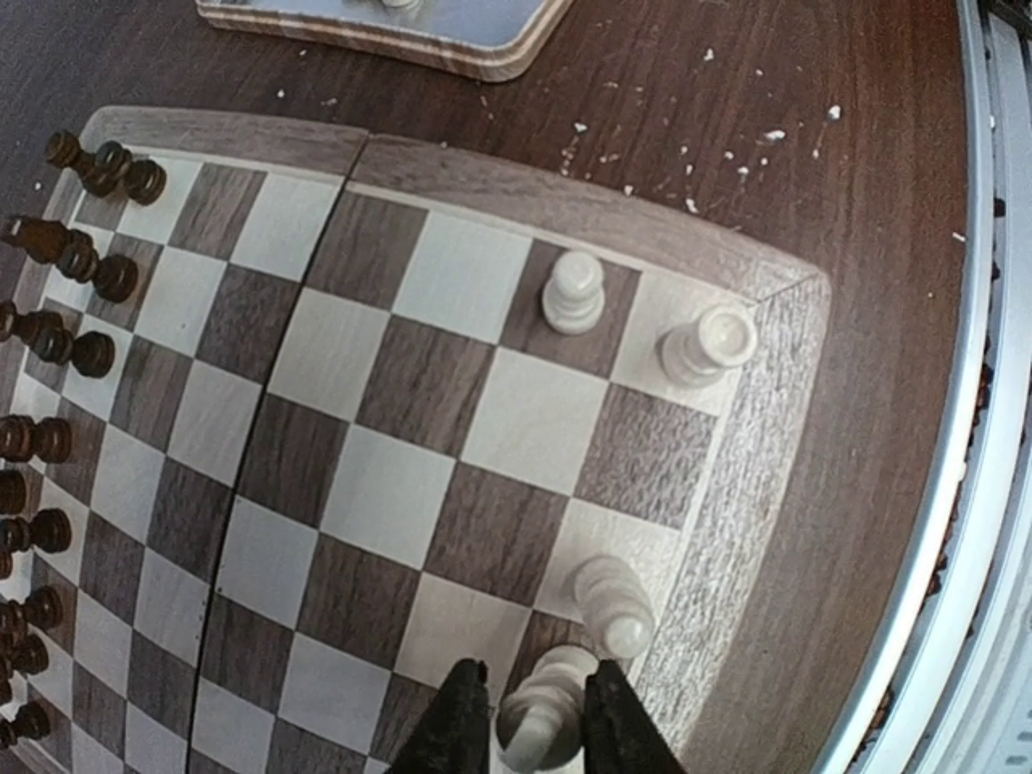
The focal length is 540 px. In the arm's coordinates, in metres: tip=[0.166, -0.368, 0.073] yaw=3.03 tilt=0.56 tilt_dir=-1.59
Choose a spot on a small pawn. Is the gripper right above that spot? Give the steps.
Small pawn: at (574, 294)
Going straight down, the gripper lands at: (536, 684)
Gap right in the image ≈ 0.007 m
Gap up in the image ≈ 0.077 m
Image right, in the arm's axes = (cos(yaw), sin(yaw)) = (cos(3.03), sin(3.03)) = (-0.994, 0.111)
Image up, in the arm's axes = (-sin(yaw), cos(yaw)) = (-0.111, -0.994)
Move = gap right * image right + gap up * image up = 0.007 * (-0.994, 0.111) + 0.077 * (-0.111, -0.994) = (-0.016, -0.076) m
New position = tip + move = (0.166, -0.368) + (-0.016, -0.076) = (0.150, -0.444) m
Length of the move = sqrt((-0.016)^2 + (-0.076)^2) = 0.078 m
Lined up (within 0.02 m)? 0.078 >= 0.02, so no
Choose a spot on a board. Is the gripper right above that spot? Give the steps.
Board: at (345, 474)
Going straight down, the gripper lands at: (536, 684)
Gap right in the image ≈ -0.052 m
Gap up in the image ≈ 0.038 m
Image right, in the arm's axes = (cos(yaw), sin(yaw)) = (cos(3.03), sin(3.03)) = (-0.994, 0.111)
Image up, in the arm's axes = (-sin(yaw), cos(yaw)) = (-0.111, -0.994)
Move = gap right * image right + gap up * image up = -0.052 * (-0.994, 0.111) + 0.038 * (-0.111, -0.994) = (0.047, -0.044) m
New position = tip + move = (0.166, -0.368) + (0.047, -0.044) = (0.213, -0.412) m
Length of the move = sqrt(0.047^2 + (-0.044)^2) = 0.064 m
Lined up (within 0.02 m)? 0.064 >= 0.02, so no
